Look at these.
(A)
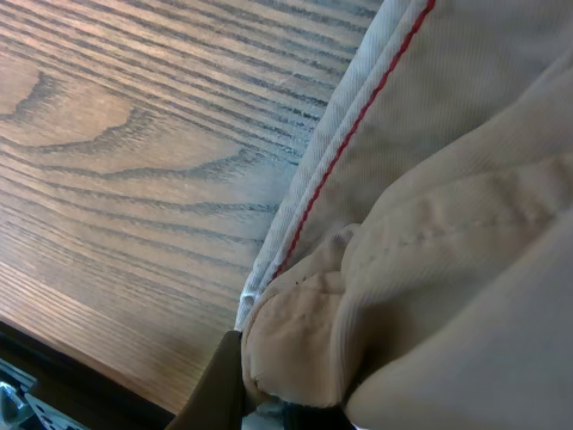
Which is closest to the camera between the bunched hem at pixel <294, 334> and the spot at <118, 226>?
bunched hem at pixel <294, 334>
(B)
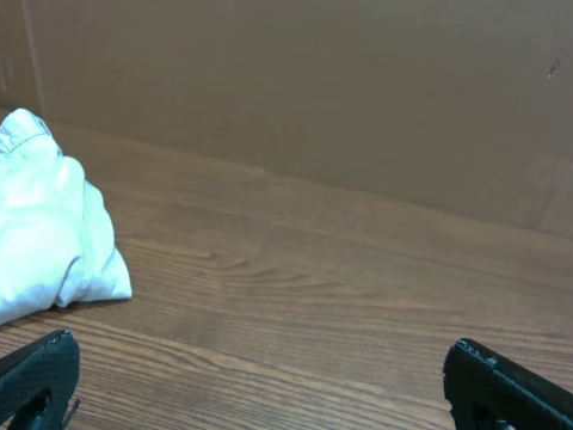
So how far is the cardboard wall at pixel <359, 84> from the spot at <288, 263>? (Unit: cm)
28.1
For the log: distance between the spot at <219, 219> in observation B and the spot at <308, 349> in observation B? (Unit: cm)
20.3
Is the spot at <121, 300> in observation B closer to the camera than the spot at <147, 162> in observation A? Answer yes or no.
no
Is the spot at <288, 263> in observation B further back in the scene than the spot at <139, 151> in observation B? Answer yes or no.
no
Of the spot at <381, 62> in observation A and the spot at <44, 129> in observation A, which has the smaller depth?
spot at <381, 62> in observation A
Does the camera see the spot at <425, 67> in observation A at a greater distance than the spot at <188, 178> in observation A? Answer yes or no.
no
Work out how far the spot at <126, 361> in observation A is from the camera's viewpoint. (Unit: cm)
20.6
